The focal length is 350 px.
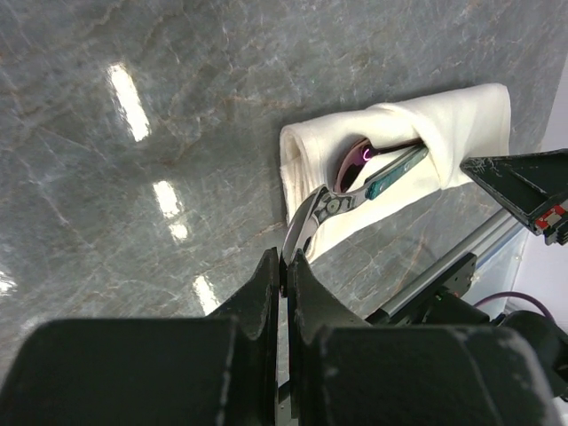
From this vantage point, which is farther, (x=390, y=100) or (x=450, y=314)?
(x=450, y=314)

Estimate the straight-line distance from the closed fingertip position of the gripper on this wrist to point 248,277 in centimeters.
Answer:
9.5

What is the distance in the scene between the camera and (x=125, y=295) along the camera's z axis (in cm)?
18.7

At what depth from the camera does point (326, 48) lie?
0.205 metres

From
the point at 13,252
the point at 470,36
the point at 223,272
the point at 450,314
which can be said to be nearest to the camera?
the point at 13,252

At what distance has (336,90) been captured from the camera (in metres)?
0.222

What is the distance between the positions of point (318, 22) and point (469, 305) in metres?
0.362

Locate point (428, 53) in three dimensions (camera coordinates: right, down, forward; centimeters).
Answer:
(10.6, -12.3, 26.4)

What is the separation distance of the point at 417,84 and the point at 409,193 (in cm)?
8.7

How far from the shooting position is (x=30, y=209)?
0.476ft

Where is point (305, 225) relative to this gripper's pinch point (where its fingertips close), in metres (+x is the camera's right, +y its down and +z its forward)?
(0.009, -0.014, -0.002)

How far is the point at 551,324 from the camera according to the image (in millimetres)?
357

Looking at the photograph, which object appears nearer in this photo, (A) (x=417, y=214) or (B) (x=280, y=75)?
(B) (x=280, y=75)

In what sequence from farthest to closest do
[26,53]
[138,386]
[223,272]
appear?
[223,272]
[26,53]
[138,386]

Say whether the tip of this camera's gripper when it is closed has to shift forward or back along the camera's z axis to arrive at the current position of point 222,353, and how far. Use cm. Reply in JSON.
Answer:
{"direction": "back", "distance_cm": 11.5}

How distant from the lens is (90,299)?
0.176 metres

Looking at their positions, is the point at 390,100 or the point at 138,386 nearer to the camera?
the point at 138,386

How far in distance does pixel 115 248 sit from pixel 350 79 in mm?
173

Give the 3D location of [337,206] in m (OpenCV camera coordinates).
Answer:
(0.024, -0.004, 0.172)

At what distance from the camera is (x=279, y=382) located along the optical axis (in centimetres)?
8.8

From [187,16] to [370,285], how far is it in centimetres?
27.8

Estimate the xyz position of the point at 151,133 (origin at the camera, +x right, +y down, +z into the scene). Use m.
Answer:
(-0.065, -0.038, 0.163)

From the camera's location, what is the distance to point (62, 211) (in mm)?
153

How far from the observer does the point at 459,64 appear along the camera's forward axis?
29.4 centimetres

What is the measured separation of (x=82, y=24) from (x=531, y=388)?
16.9 cm

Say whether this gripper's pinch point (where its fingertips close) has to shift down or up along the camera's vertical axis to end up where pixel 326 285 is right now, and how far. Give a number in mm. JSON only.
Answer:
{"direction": "down", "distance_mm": 42}

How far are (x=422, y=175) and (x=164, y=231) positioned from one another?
0.690 feet
